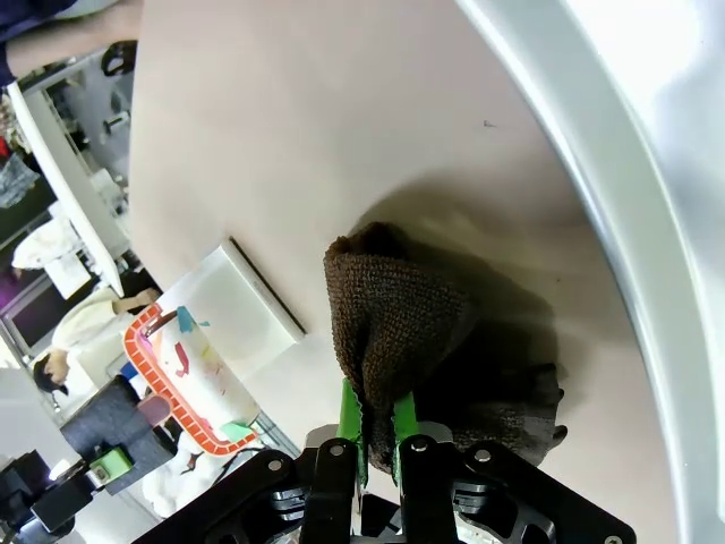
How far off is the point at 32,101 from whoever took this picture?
About 46.1 inches
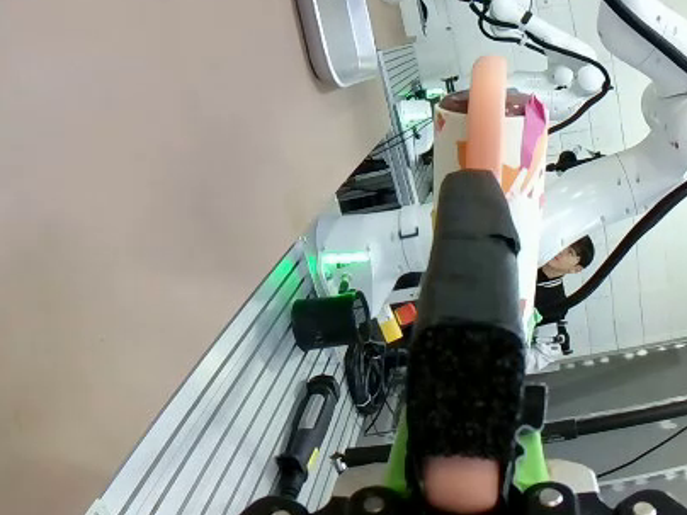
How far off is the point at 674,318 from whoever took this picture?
About 153.8 inches
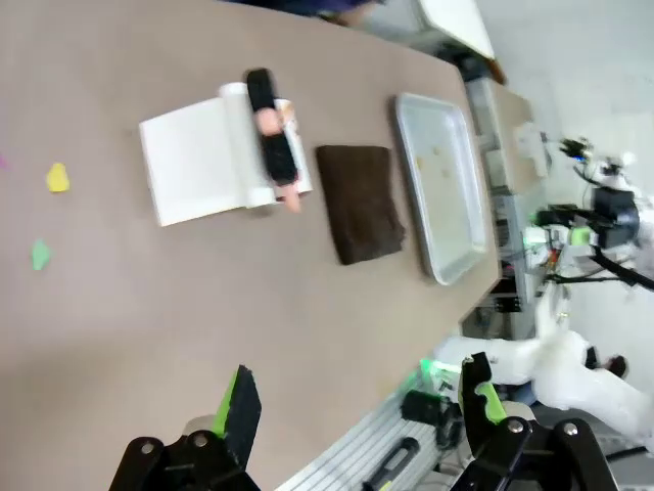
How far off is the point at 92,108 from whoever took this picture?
About 10.7 inches
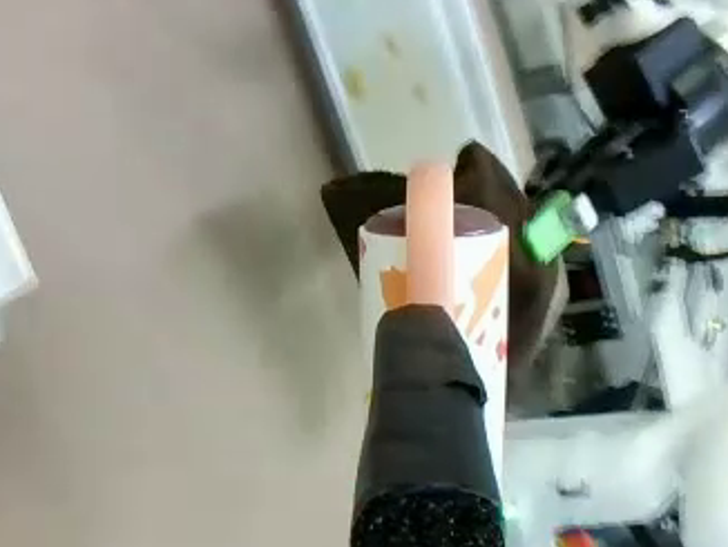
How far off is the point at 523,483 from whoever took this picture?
About 36.1 inches
